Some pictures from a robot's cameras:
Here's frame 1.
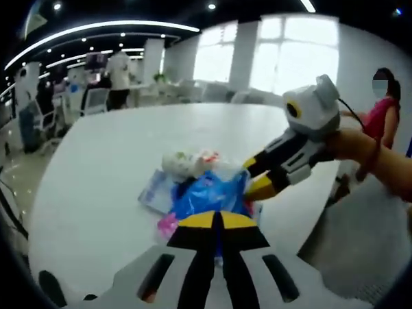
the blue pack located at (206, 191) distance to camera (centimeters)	18.2
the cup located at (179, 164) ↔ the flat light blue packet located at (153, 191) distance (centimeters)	8.4
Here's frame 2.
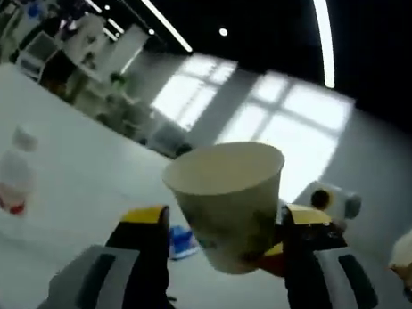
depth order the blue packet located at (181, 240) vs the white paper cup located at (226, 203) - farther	blue packet
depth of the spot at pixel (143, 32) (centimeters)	455.5
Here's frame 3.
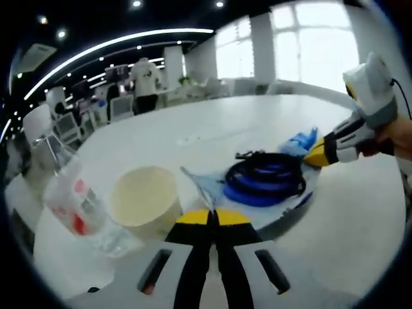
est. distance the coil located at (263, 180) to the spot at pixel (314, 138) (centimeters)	22.2
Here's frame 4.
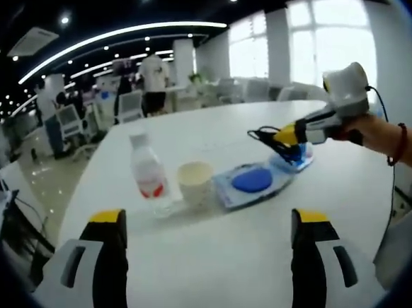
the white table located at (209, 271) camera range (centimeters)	17.5
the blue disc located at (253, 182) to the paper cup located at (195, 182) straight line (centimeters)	15.1
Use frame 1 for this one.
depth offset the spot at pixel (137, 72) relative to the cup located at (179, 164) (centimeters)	432.6
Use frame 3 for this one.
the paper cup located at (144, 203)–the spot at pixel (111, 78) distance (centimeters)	314.1
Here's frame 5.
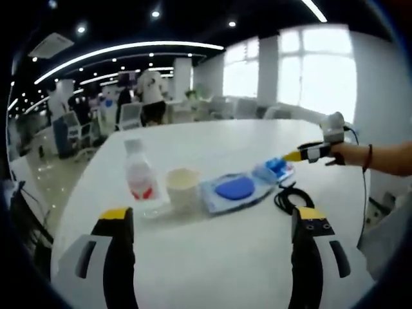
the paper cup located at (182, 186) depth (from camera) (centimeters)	24.1
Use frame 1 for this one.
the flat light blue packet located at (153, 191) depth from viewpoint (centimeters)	28.7
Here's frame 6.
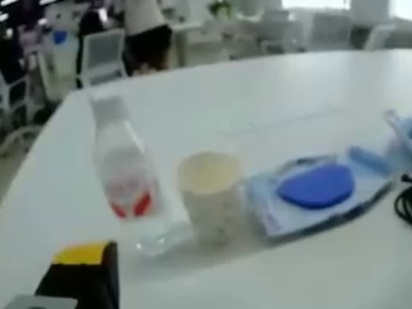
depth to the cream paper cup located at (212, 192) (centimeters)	24.0
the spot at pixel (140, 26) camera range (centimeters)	226.5
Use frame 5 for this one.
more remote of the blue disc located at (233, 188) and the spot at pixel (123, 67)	spot at pixel (123, 67)
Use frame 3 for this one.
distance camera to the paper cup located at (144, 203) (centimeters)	9.2
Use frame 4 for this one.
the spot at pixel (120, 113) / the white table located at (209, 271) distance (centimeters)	229.3
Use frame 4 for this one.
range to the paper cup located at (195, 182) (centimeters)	25.2
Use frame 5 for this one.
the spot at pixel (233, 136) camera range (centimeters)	78.0
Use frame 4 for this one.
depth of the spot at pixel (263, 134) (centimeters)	27.2
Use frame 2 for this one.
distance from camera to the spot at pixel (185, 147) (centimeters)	278.8
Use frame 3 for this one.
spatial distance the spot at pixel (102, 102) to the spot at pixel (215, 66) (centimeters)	419.6
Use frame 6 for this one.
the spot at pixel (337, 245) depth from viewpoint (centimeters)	24.8
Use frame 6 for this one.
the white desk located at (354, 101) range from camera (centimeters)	57.1
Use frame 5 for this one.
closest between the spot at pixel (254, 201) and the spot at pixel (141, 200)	spot at pixel (141, 200)
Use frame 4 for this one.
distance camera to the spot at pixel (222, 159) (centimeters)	45.1
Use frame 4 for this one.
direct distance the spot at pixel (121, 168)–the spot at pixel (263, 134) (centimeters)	42.5
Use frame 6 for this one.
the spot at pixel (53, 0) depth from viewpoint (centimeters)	491.7
